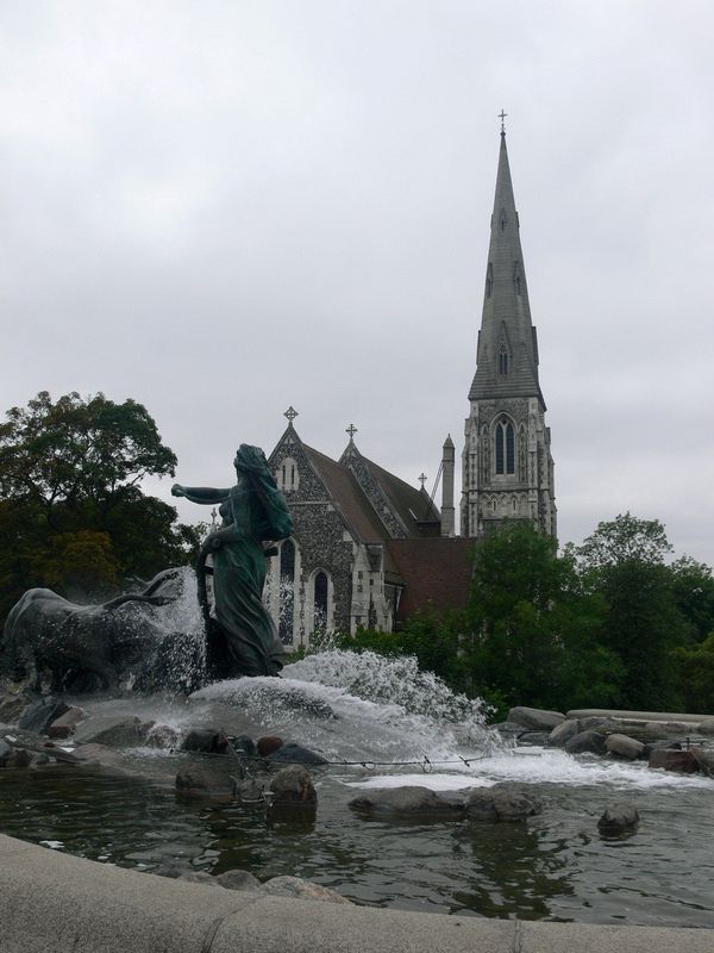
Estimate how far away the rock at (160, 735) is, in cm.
1082.0
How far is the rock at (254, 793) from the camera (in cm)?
754.5
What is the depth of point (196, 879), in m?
4.480
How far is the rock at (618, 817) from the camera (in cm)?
674.6
